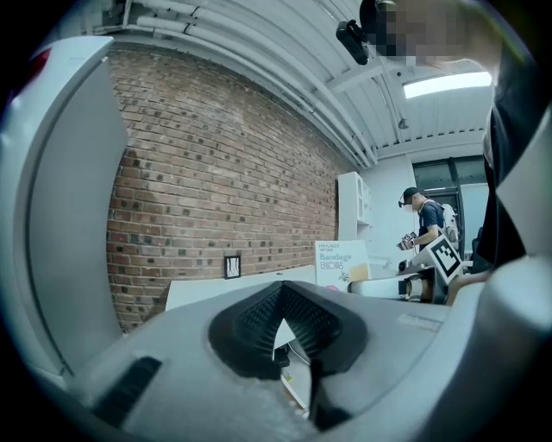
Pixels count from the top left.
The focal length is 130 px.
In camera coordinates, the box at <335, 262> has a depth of 0.19 metres.
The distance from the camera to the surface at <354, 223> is 1.51 metres.
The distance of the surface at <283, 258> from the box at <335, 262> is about 0.98 metres.
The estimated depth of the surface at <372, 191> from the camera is 2.40 metres.
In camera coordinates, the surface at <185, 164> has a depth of 0.66 metres.
